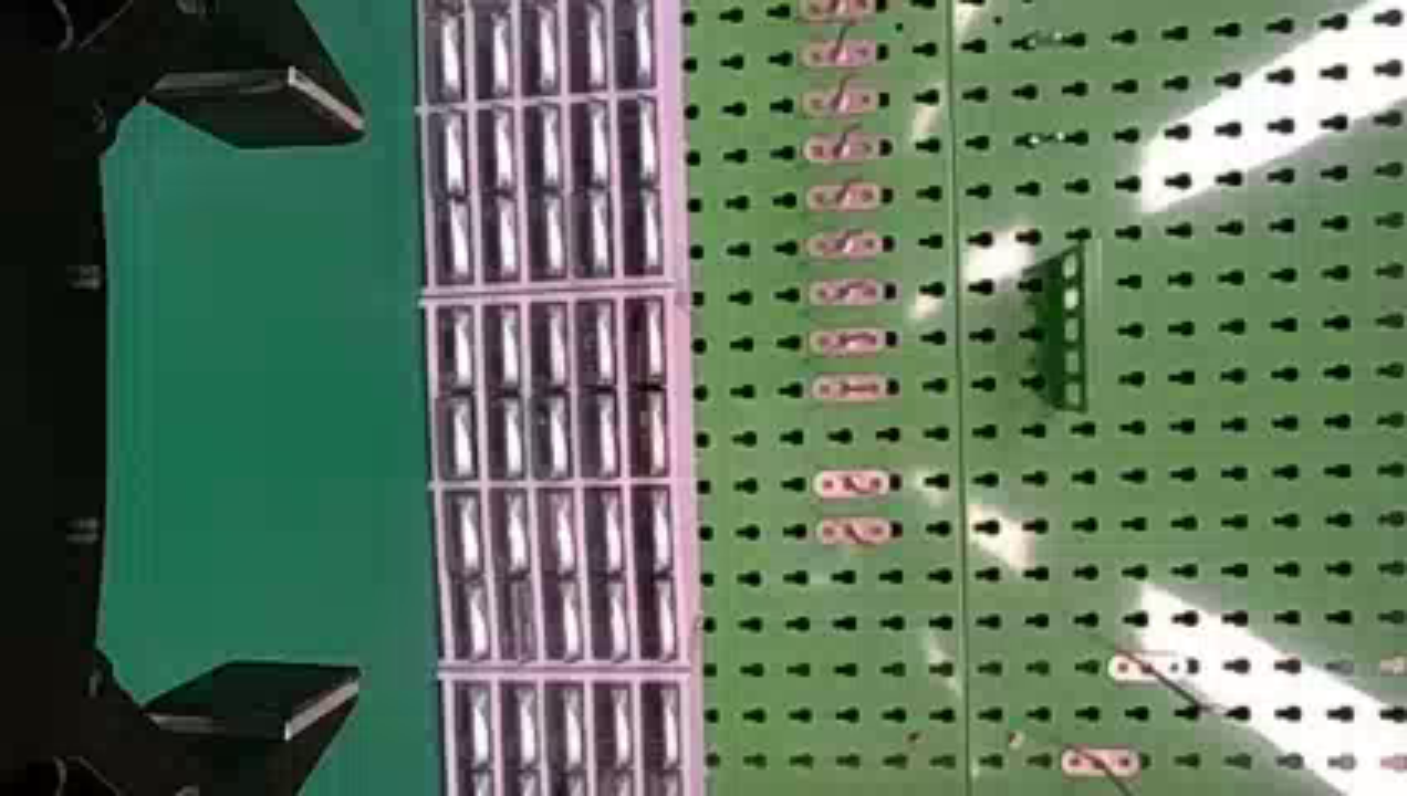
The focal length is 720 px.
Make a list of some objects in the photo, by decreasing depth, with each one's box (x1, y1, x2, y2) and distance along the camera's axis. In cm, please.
- green perforated board: [684, 0, 1407, 793]; 73.6 cm
- shiny metal part: [448, 494, 484, 577]; 62.8 cm
- shiny metal part: [438, 305, 478, 391]; 62.7 cm
- shiny metal part: [445, 398, 478, 481]; 62.5 cm
- shiny metal part: [501, 491, 531, 577]; 62.5 cm
- shiny metal part: [441, 199, 475, 285]; 62.3 cm
- shiny metal part: [494, 199, 521, 282]; 62.3 cm
- shiny metal part: [498, 398, 528, 481]; 62.3 cm
- shiny metal part: [548, 491, 577, 577]; 62.3 cm
- shiny metal part: [607, 580, 630, 660]; 62.2 cm
- shiny metal part: [488, 109, 518, 196]; 62.2 cm
- shiny metal part: [601, 491, 624, 577]; 62.0 cm
- shiny metal part: [538, 395, 571, 481]; 61.6 cm
- shiny metal part: [657, 580, 680, 660]; 61.5 cm
- shiny metal part: [647, 488, 674, 574]; 61.3 cm

